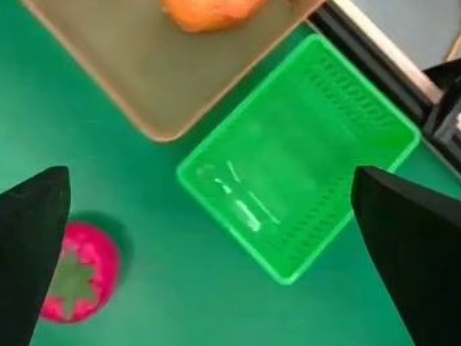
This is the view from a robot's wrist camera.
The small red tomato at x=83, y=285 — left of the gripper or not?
yes
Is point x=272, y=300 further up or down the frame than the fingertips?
down
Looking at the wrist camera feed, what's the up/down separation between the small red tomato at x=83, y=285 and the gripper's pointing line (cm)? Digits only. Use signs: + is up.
-15.0
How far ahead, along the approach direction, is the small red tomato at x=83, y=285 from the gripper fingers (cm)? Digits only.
13.3
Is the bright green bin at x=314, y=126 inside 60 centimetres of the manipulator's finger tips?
yes
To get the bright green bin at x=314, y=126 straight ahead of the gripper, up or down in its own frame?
down
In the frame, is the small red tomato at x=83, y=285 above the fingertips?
no
